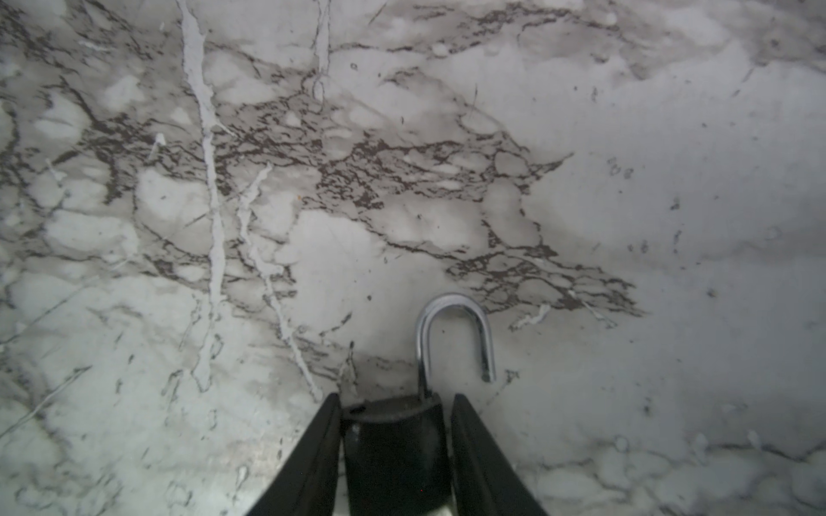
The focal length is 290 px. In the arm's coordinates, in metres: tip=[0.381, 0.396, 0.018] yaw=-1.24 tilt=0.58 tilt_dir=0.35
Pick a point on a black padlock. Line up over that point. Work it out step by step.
Black padlock: at (397, 463)
Where the gripper would land: (397, 412)
Error right in the picture ≈ 0.000 m
Error up in the picture ≈ -0.006 m
Picture right, in the arm's axes = (cos(yaw), sin(yaw)) = (cos(-1.24), sin(-1.24)) = (0.325, -0.946)
Picture up, in the arm's axes = (-sin(yaw), cos(yaw)) = (0.946, 0.325)
Move = error right × picture right + error up × picture up = 0.000 × (0.325, -0.946) + (-0.006) × (0.946, 0.325) = (-0.006, -0.002) m
Target = tip + move = (0.381, 0.396) + (-0.006, -0.002) = (0.375, 0.394) m
Distance to move = √((-0.006)² + (-0.002)²) = 0.006 m
Lined up to begin with (within 0.02 m)? 0.006 < 0.02, so yes
